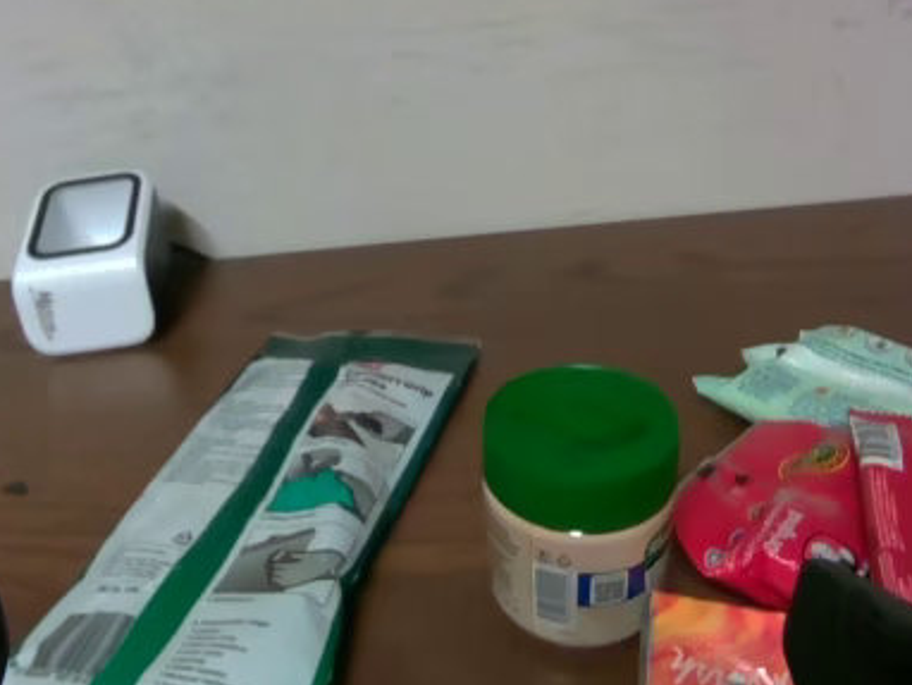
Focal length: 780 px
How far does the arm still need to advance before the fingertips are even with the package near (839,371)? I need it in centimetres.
Approximately 25.2 cm
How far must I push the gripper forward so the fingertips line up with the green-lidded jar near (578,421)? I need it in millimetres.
Approximately 154 mm
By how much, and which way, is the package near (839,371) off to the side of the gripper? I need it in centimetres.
20.9 cm right
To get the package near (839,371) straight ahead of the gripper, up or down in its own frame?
Down
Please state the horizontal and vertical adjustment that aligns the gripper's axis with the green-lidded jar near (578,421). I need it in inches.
2.5 in right, 2.2 in down
